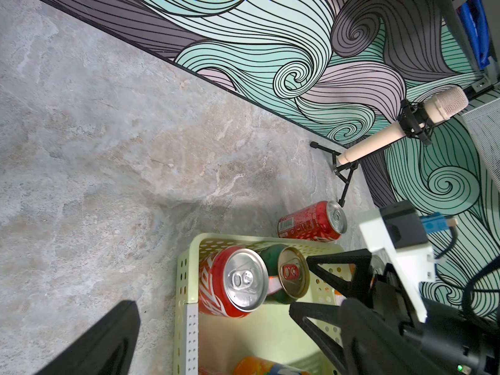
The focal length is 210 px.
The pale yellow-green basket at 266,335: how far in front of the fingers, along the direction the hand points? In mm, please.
132 millimeters

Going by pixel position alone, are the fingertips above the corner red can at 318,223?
No

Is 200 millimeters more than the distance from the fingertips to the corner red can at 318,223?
No

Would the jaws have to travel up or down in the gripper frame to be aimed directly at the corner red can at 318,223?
Down

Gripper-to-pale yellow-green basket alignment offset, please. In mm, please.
Right 43 millimeters / down 243 millimeters

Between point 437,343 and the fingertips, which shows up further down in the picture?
Point 437,343

